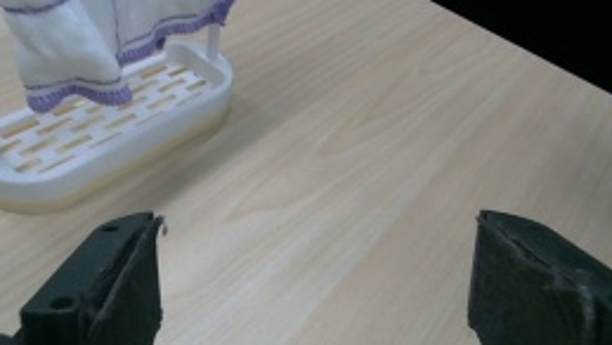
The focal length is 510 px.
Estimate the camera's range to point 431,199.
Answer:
33.2 cm
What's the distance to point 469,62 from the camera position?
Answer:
46.6 cm
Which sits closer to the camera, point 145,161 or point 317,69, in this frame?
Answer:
point 145,161
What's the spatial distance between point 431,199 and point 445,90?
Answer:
12.9 cm
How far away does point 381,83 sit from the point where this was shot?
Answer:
41.4 cm
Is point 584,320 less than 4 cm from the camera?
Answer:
no
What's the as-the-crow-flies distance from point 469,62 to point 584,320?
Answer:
42.6 cm
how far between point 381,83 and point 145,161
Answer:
20.3 cm
